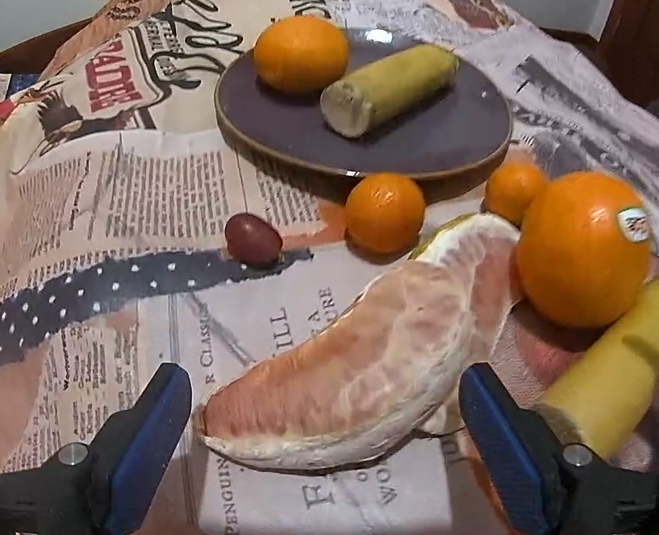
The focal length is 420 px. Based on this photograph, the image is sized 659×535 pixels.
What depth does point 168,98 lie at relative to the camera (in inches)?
10.00

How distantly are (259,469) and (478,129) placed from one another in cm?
22.9

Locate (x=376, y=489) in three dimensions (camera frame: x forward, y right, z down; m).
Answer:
(0.124, 0.015, 0.073)

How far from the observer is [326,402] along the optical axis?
119 millimetres

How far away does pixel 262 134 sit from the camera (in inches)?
8.76

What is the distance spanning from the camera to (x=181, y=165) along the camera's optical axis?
0.730ft

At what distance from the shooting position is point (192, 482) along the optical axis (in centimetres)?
12.3

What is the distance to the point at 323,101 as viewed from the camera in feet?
0.774

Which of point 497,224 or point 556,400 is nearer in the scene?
point 556,400

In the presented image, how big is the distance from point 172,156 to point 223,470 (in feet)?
0.574

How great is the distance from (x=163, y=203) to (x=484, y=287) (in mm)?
158

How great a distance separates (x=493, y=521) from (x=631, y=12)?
95.64 inches

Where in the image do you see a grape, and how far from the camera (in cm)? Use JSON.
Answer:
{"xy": [251, 239], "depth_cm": 18.0}

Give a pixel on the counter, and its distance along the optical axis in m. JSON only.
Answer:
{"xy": [107, 201], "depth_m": 0.193}

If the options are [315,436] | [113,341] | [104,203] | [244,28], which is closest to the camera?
[315,436]

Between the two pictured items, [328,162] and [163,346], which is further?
[328,162]

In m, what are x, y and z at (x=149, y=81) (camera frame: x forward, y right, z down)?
(0.294, -0.145, -0.149)

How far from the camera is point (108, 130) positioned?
0.743 ft

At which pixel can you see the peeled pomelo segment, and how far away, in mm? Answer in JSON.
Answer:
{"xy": [367, 365], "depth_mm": 122}

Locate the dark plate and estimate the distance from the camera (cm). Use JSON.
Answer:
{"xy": [436, 147], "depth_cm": 24.1}

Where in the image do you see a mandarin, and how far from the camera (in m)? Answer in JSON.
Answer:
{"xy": [302, 51], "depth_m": 0.241}

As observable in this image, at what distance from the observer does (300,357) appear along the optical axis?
13.4 centimetres
